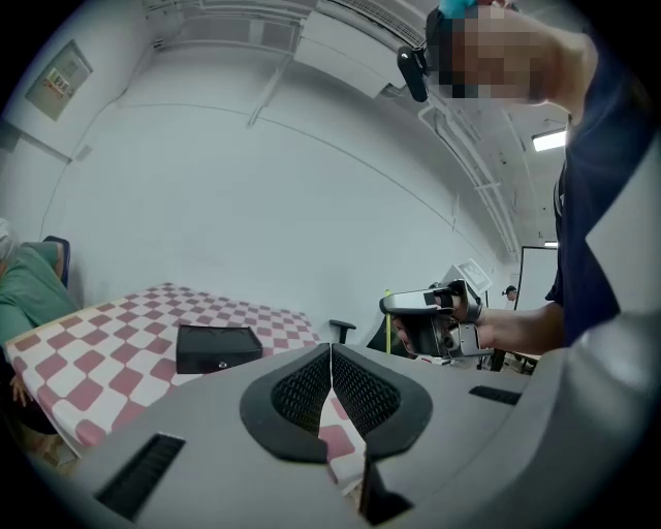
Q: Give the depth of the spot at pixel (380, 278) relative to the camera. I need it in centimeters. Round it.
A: 136
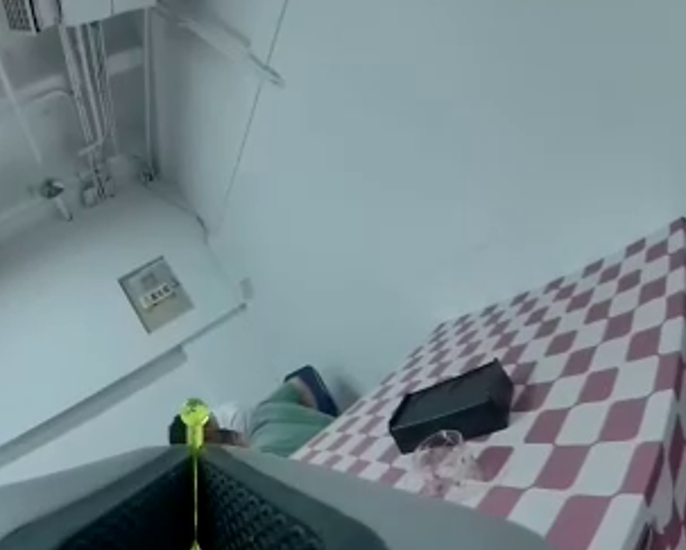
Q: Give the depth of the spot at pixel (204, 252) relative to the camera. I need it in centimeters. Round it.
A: 294
